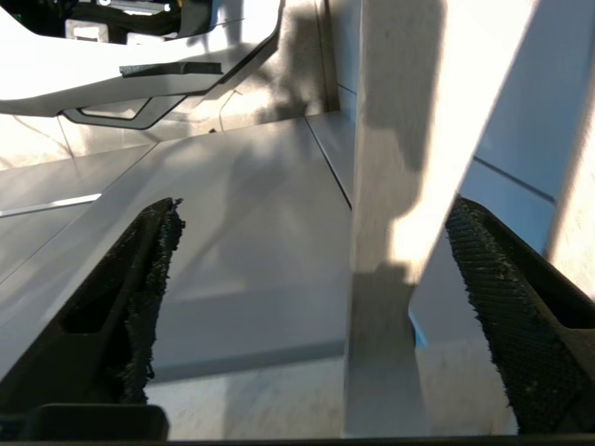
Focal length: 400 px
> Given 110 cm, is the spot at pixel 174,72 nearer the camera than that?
yes
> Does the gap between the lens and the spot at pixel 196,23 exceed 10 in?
yes
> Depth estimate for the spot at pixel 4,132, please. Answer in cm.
82.6 cm or so.
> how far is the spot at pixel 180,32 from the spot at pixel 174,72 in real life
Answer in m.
The distance is about 0.058 m.
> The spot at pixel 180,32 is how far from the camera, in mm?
It's 589 mm away.
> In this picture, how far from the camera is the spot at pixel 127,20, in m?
0.625 m or so.
